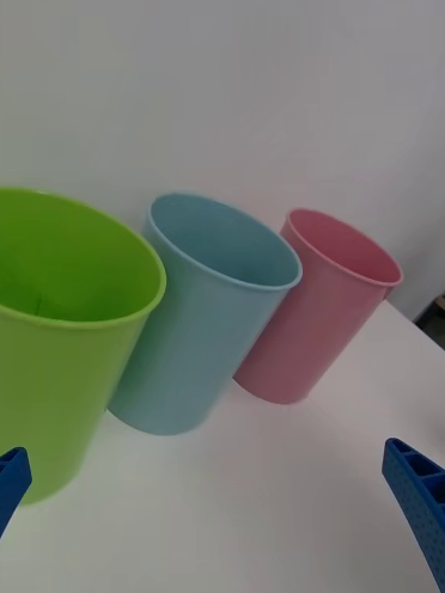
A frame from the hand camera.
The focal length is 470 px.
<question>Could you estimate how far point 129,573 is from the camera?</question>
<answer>Point 129,573 sits about 37.5 cm away.</answer>
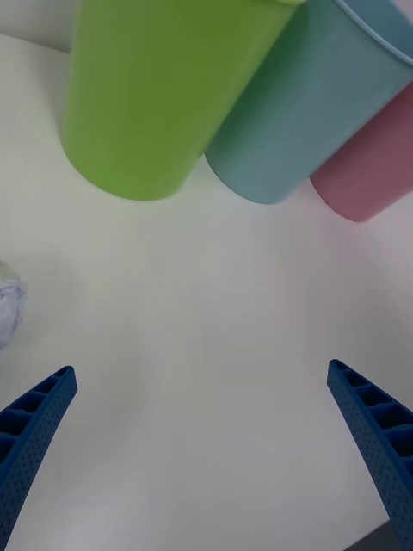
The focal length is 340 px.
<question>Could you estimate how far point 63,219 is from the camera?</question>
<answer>Point 63,219 sits about 32.1 cm away.</answer>
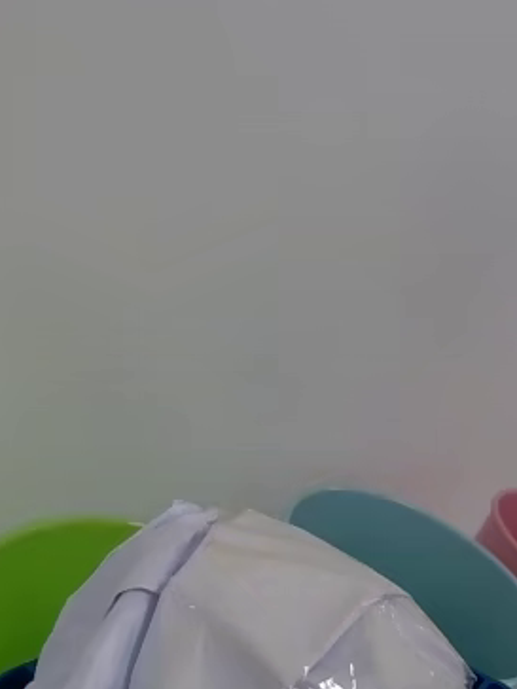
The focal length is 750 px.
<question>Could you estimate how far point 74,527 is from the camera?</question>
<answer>Point 74,527 sits about 33.6 cm away.</answer>
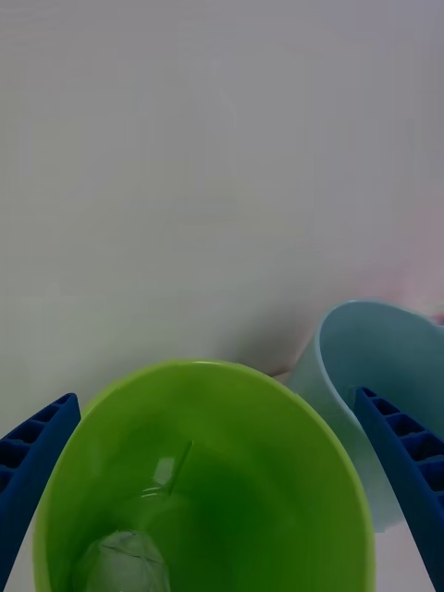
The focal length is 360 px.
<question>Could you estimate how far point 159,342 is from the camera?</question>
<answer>Point 159,342 sits about 35.9 cm away.</answer>
